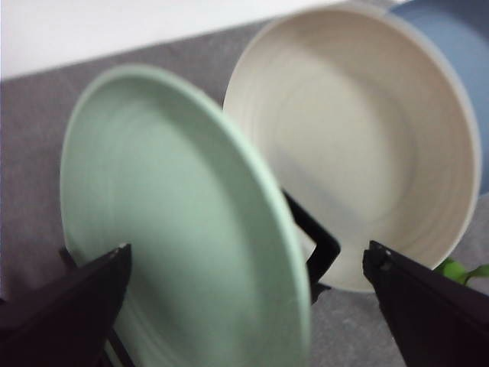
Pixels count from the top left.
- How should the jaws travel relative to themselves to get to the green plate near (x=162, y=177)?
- The end effector reaches the green plate near (x=162, y=177) with its fingertips after moving 5.1 cm to the left, 0.4 cm up and 7.7 cm forward.
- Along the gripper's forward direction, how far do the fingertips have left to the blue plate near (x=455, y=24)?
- The approach depth from the fingertips to the blue plate near (x=455, y=24) is about 24.5 cm.
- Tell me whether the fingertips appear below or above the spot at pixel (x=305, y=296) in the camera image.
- The fingertips appear above the spot at pixel (x=305, y=296) in the camera image.
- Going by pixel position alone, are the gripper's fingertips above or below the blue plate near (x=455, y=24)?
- In the 2D image, the gripper's fingertips are below the blue plate near (x=455, y=24).
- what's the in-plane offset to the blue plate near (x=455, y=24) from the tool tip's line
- Aligning the claw with the blue plate near (x=455, y=24) in the gripper's own frame takes 19.4 cm to the right and 9.8 cm up.
